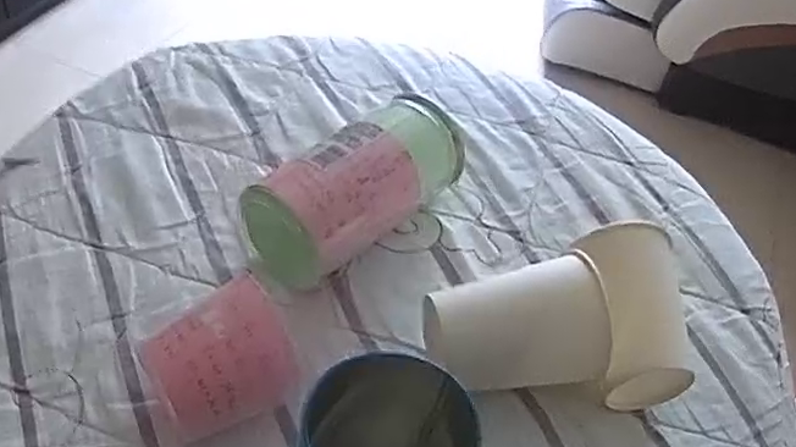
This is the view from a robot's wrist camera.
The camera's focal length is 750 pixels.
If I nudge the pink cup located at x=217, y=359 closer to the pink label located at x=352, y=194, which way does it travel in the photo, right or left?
Right.
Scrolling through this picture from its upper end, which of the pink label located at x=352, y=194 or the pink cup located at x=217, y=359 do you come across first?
The pink label.
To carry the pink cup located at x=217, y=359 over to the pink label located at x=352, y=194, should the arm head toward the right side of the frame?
Yes.
